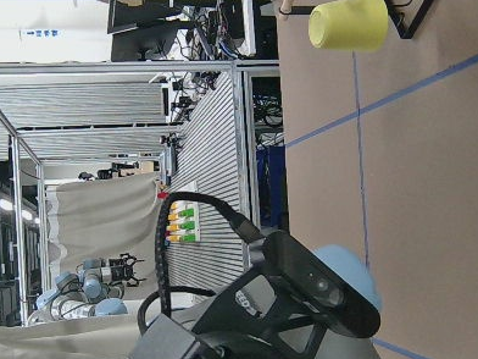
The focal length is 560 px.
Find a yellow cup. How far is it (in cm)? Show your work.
Location: (348, 23)
Edges: (309, 22), (387, 22)
Size in pixels = 387 − 309 = 78 px
Real size ≈ 10.0 cm
Distance from the camera = focal length × real size ÷ size in pixels = 560 × 10.0 ÷ 78 = 71.8 cm
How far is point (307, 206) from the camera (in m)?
1.263
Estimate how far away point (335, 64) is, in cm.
107.3
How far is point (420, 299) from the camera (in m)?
0.839
